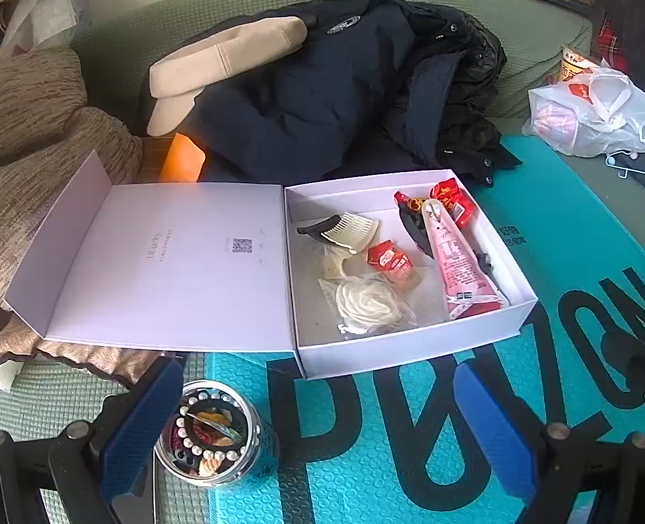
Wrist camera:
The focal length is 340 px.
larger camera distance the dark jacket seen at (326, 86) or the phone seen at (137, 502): the dark jacket
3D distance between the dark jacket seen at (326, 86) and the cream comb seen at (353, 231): 187mm
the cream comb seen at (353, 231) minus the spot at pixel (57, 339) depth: 198mm
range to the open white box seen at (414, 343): 293mm
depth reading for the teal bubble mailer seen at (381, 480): 243mm
